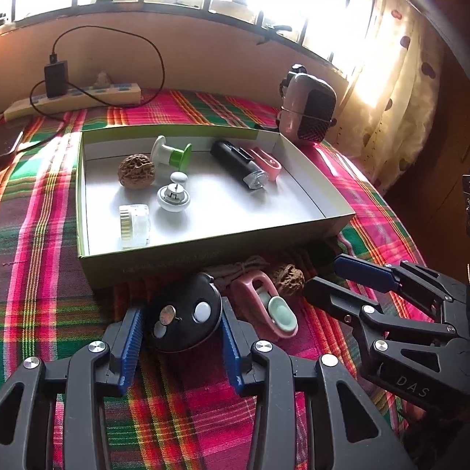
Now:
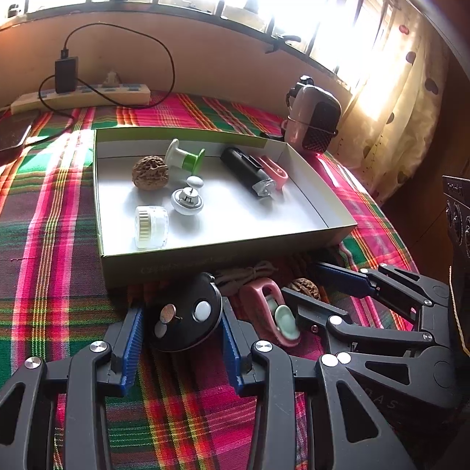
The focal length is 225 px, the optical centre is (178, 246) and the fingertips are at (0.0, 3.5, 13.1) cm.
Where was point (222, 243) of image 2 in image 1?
[209, 237]
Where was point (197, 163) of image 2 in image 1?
[183, 158]
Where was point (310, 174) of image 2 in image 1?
[305, 164]
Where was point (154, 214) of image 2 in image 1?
[136, 213]
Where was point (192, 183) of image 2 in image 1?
[176, 179]
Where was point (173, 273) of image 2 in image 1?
[157, 271]
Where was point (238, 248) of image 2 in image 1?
[226, 243]
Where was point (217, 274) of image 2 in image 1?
[204, 270]
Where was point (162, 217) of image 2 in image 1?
[144, 215]
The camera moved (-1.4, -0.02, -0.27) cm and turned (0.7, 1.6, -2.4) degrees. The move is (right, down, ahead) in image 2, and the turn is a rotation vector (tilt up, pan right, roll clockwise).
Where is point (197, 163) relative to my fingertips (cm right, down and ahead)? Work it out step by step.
Match in image 1: (183, 158)
Lens distortion: small
With the camera's turn undone = (183, 158) rotated by (-0.7, -1.6, 2.4) degrees = (180, 161)
Shift in x = 180 − 197 = -17 px
Pixels from centre = 180 − 178 = 2 px
Depth = (focal length × move right − pixels from centre × move ahead) / shift = (225 × (-1.4) − 2 × (-0.27)) / (-17) = (-315 − (-0.54)) / (-17) = -314.46 / (-17) = 18.5 cm
Right of the camera ≈ 1.6 cm
Down from the camera ≈ -7.2 cm
From the fingertips = (right, down, depth) − fingertips = (1.6, -7.2, 18.5) − (0.0, 3.5, 13.1) = (1.6, -10.7, 5.4) cm
Between the fingers? no
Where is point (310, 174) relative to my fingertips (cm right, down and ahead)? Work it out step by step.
Match in image 1: (305, 164)
Lens distortion: too large to triangulate
Depth by eye ≈ 22.9 cm
Right of the camera ≈ 16.0 cm
Down from the camera ≈ -8.7 cm
From the fingertips = (right, down, depth) − fingertips = (16.0, -8.7, 22.9) − (0.0, 3.5, 13.1) = (16.0, -12.2, 9.8) cm
Between the fingers? no
